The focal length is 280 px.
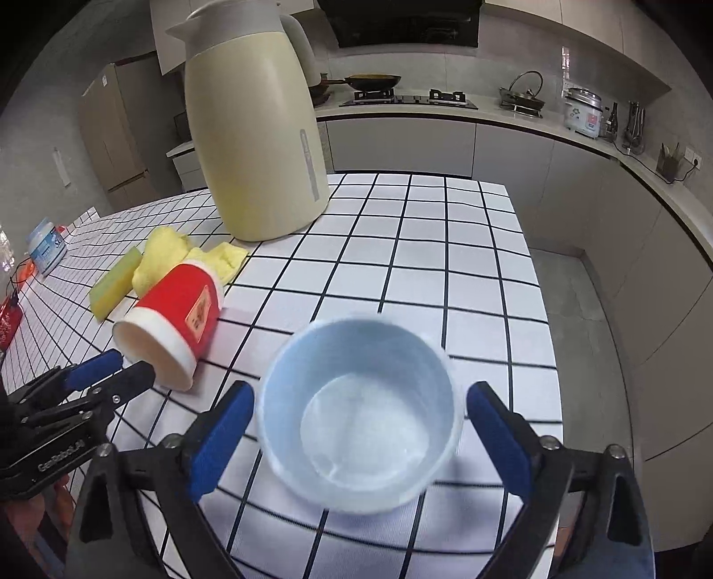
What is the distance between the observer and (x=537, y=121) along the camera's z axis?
92.5cm

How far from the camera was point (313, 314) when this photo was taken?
7.42 inches

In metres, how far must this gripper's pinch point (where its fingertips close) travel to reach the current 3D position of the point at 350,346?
0.02

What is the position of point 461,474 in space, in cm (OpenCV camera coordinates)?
(5.1, 8.3, 11.1)

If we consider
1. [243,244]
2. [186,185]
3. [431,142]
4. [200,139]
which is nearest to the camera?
[200,139]

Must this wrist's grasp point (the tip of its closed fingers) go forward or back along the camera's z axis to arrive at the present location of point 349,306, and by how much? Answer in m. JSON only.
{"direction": "forward", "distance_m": 0.060}

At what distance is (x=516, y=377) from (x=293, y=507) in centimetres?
14.4

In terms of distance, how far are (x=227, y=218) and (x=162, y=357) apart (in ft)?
0.55

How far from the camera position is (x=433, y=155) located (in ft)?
3.87

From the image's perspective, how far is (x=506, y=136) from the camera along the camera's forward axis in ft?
3.20

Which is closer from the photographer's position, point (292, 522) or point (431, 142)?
point (292, 522)

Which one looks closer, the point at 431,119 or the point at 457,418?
the point at 457,418

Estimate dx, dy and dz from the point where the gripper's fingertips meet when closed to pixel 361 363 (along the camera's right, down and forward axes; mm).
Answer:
(0, -7, 11)

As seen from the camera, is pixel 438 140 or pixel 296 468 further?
pixel 438 140

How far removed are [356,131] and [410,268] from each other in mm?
1285

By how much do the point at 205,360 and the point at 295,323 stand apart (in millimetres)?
73

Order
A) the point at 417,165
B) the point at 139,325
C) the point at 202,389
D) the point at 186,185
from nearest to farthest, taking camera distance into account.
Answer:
1. the point at 139,325
2. the point at 202,389
3. the point at 417,165
4. the point at 186,185

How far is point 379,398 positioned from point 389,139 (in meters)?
1.36

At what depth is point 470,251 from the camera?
0.21 metres

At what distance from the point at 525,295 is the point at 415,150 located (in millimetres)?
1278

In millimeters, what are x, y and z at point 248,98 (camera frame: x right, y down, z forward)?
(-88, -166, 157)

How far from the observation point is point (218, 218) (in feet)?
1.03

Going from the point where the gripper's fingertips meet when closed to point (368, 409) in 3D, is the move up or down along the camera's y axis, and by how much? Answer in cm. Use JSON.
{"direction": "down", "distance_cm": 1.9}

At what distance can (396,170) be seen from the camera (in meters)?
1.30

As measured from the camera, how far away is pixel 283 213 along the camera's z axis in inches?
9.28

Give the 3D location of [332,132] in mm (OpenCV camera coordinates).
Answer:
(-138, -900, 1193)

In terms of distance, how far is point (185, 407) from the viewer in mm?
147
